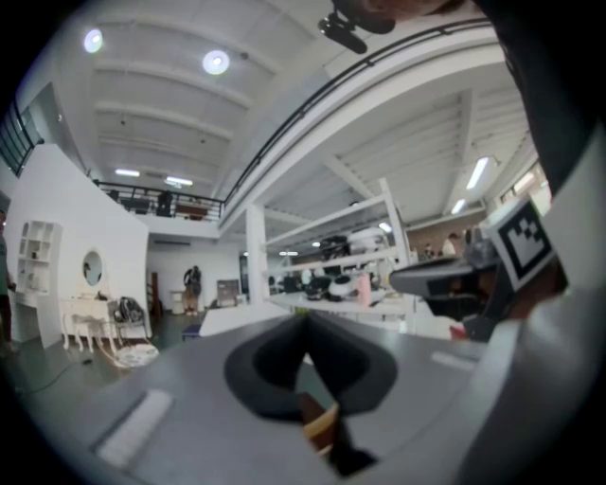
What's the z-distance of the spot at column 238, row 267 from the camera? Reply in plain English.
The photo places the spot at column 238, row 267 at a depth of 5.04m.
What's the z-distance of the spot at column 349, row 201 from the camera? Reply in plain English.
The photo places the spot at column 349, row 201 at a depth of 3.19m.
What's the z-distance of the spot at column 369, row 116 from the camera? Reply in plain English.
The photo places the spot at column 369, row 116 at a depth of 0.93m.
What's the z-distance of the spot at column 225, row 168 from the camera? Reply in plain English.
The photo places the spot at column 225, row 168 at a depth of 4.55m.
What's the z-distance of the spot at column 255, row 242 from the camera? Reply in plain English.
The photo places the spot at column 255, row 242 at a depth of 2.17m.
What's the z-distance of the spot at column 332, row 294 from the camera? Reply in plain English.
The photo places the spot at column 332, row 294 at a depth of 1.29m.
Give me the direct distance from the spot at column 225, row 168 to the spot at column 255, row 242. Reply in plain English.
From the spot at column 225, row 168 to the spot at column 255, row 242 it is 4.23m.
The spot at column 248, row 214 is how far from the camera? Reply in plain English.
The camera is separated from the spot at column 248, row 214 by 2.30m.
